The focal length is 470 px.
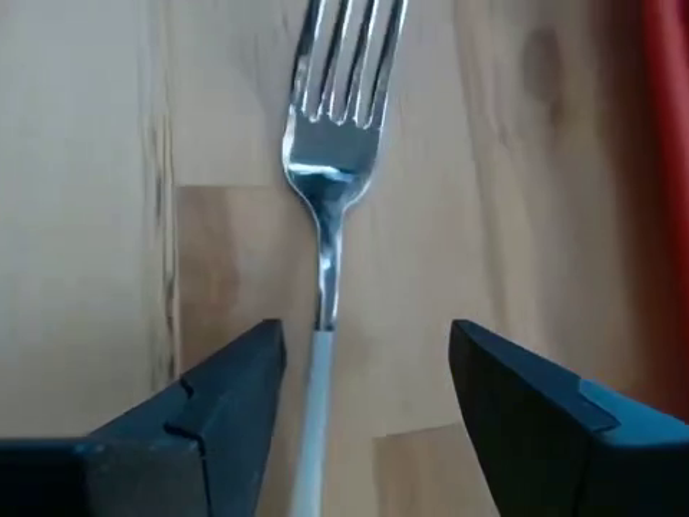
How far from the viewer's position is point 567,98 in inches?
5.77

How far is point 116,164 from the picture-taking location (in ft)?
0.336

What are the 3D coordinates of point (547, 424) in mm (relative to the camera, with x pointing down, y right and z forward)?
(24, 29, 69)

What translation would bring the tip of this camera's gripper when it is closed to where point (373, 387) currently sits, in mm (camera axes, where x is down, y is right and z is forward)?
(13, 2, 6)

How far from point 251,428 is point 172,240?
1.88 inches

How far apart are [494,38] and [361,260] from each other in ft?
0.263

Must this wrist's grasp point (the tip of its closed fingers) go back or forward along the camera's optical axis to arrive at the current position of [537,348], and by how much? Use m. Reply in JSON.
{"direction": "forward", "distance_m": 0.023}

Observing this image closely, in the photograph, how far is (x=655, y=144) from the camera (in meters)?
0.155

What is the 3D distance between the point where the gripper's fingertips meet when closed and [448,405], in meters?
0.031

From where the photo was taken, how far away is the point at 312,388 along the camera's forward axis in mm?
110

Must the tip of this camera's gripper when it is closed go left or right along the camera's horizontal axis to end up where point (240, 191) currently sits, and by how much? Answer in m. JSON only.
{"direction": "left", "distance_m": 0.031}

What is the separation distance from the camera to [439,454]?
11.9cm

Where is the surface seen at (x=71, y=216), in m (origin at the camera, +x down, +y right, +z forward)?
(-0.009, -0.059, 0.098)

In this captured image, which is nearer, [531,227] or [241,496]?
[241,496]

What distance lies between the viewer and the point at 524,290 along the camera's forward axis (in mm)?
133

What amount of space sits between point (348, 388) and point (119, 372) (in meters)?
0.052

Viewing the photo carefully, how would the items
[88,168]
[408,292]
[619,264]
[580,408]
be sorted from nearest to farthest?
[580,408] < [88,168] < [408,292] < [619,264]

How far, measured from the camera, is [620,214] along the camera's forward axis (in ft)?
0.485

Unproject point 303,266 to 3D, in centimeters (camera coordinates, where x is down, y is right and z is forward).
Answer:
(0.2, -1.0, 11.4)

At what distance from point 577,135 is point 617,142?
16mm

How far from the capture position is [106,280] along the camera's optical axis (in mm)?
99

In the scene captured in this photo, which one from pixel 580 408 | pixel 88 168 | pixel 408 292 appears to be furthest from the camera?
pixel 408 292

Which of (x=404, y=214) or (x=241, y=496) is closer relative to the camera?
(x=241, y=496)

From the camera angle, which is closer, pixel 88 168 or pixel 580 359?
pixel 88 168

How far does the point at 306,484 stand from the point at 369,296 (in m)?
0.047

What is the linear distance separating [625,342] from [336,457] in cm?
9.4

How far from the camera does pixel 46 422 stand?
0.303 ft
